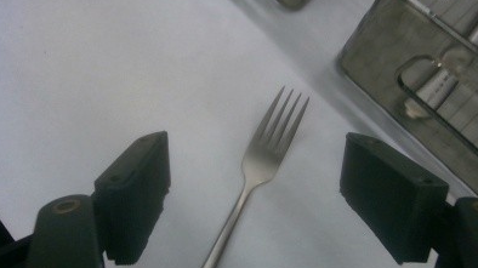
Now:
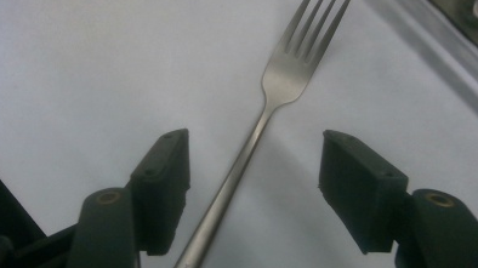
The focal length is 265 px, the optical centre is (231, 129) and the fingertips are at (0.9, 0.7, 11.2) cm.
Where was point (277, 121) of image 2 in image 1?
[255, 198]
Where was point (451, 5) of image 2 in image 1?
[389, 104]
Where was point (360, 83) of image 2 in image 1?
[323, 165]
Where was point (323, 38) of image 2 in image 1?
[290, 130]
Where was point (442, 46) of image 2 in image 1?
[386, 134]
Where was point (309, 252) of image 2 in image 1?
out of view
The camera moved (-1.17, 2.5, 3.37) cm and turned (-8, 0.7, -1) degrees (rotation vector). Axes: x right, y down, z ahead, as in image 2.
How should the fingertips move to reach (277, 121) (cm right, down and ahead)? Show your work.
Match in image 1: (255, 198)
Lens distortion: small
Without the rotation = (255, 198) rotated by (8, -0.7, 1) degrees = (250, 160)
Disparity in y = 160 − 121 = 39 px
Pixels from centre = 160 − 129 = 31 px
Depth = (focal length × move down − pixels from centre × move ahead) / disparity = (265 × 2.5 − 31 × 3.37) / 39 = (662.5 − 104.47) / 39 = 558.03 / 39 = 14.3 cm
Right of the camera = (x − centre x) × depth / focal length = (277 − 231) × 14.3 / 265 = 2.5 cm
Down from the camera = (y − centre y) × depth / focal length = (121 − 129) × 14.3 / 265 = -0.4 cm
Offset = (right, down, depth) − fingertips = (2.5, -0.4, 14.3) − (0.9, 0.7, 11.2) = (1.6, -1.1, 3.1) cm
Between the fingers? no
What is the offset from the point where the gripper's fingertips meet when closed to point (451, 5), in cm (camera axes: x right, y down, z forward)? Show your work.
Match in image 1: (389, 104)
Lens distortion: small
Without the rotation = (389, 104) rotated by (8, -0.7, 1) degrees = (389, 69)
Disparity in y = 69 − 5 = 64 px
Pixels from centre = 69 − 129 = -60 px
Depth = (focal length × move down − pixels from centre × move ahead) / disparity = (265 × 2.5 − (-60) × 3.37) / 64 = (662.5 − (-202.2)) / 64 = 864.7 / 64 = 13.5 cm
Right of the camera ≈ 11.4 cm
Down from the camera ≈ -6.4 cm
Offset = (right, down, depth) − fingertips = (11.4, -6.4, 13.5) − (0.9, 0.7, 11.2) = (10.5, -7.1, 2.3) cm
Between the fingers? no
